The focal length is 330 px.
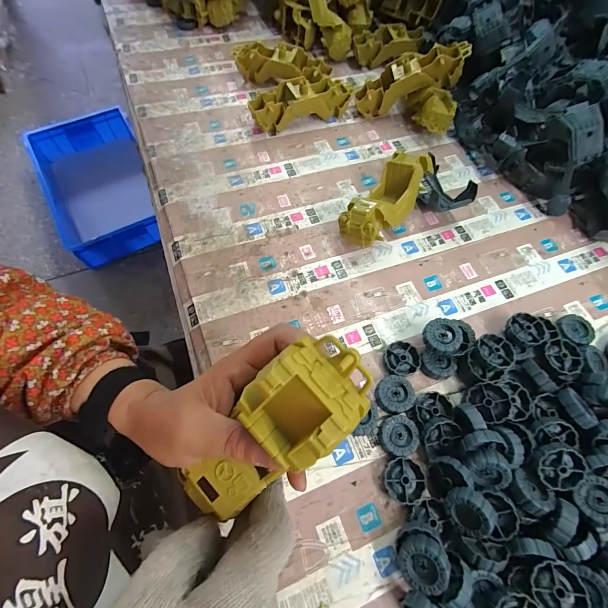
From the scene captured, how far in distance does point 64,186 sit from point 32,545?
5.127 feet

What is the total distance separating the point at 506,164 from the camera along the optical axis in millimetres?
513

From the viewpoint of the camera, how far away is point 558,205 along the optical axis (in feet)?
1.524

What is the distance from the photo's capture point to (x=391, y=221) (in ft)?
1.376

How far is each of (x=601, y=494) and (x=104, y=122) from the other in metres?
1.864

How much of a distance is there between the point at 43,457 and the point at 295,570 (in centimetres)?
22.1

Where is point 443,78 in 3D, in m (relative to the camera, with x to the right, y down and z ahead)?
(0.223, -0.360, 0.526)

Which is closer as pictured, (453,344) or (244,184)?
(453,344)

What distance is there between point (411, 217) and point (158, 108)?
45.7 cm

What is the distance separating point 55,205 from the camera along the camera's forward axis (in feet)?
4.154

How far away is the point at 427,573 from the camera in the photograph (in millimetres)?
270

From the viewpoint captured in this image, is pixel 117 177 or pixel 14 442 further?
pixel 117 177

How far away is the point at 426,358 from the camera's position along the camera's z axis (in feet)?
1.185

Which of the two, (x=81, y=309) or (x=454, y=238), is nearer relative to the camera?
(x=81, y=309)

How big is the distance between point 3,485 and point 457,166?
0.629 metres

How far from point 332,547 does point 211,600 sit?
15.6cm

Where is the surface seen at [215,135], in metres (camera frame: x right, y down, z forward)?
(-0.143, -0.273, 0.533)

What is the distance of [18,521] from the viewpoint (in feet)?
0.627

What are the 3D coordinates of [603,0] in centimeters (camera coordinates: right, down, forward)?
(47.6, -48.3, 52.4)

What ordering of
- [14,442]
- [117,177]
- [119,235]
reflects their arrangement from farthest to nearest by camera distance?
[117,177], [119,235], [14,442]

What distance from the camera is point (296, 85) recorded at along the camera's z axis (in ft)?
1.772

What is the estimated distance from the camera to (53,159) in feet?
4.774

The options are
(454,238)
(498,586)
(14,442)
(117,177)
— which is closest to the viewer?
(14,442)
